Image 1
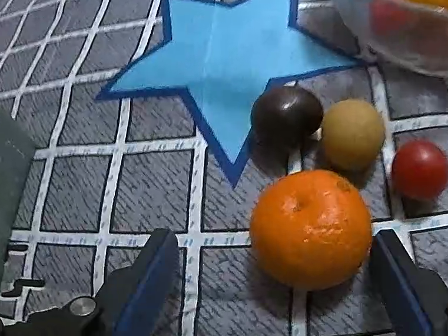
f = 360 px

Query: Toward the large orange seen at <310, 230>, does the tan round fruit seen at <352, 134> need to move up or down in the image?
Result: Down.
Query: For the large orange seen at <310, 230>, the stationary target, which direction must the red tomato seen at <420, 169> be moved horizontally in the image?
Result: Left.
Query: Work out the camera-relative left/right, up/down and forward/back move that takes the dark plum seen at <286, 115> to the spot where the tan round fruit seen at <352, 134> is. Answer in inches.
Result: 0.9 in to the right, 0.3 in down, 0.3 in back.
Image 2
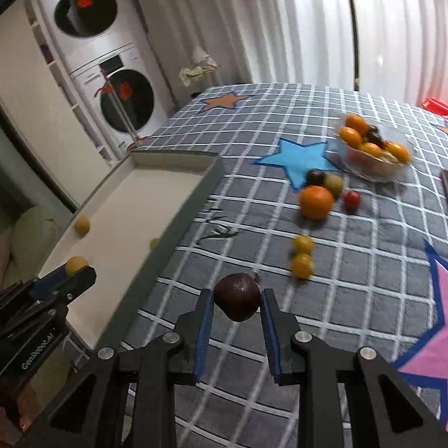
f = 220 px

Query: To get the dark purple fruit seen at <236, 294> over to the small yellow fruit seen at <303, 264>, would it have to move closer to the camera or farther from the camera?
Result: Farther.
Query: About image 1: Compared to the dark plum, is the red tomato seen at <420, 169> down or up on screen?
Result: Down.
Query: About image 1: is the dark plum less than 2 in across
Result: Yes.
